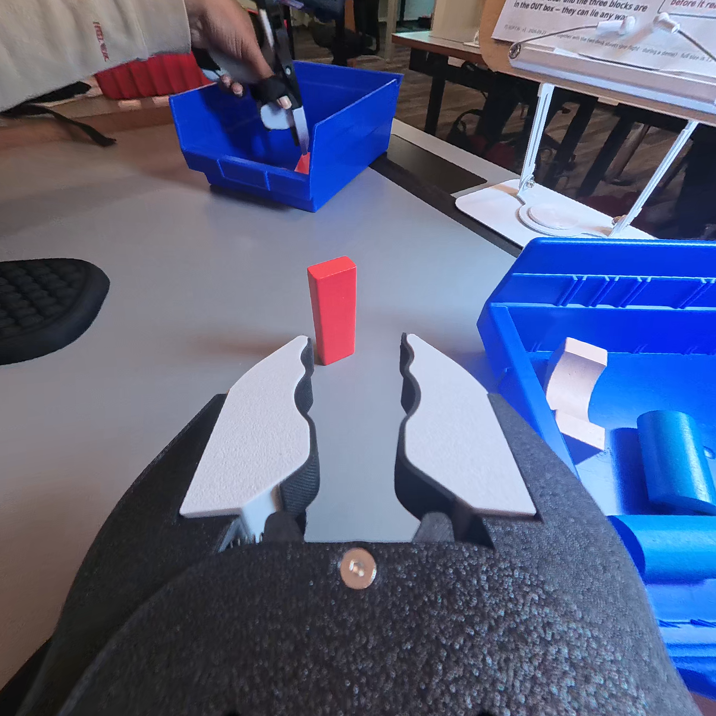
Q1. closer to camera: pixel (236, 495) or the cream sleeve @ (89, 42)?
A1. Pixel (236, 495).

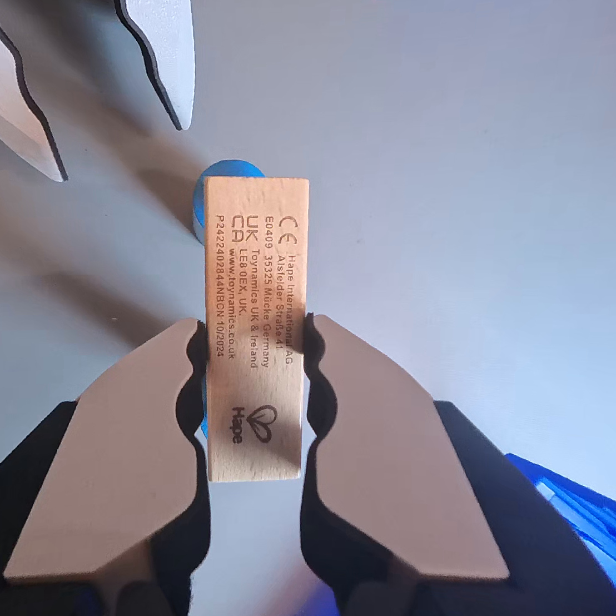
Q2. closer to camera: the smooth wooden arch block @ (256, 320) or pixel (133, 506)?
A2. Pixel (133, 506).

